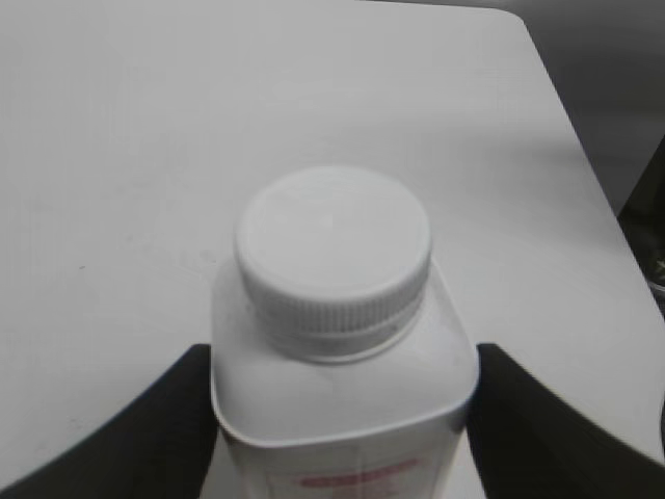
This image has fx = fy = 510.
Operator: depth from camera for pixel 104,299
Robot: Approximately 221 mm
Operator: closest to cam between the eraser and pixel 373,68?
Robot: Not in this picture
Operator: Give the pixel coordinates of the cap.
Robot: 333,255
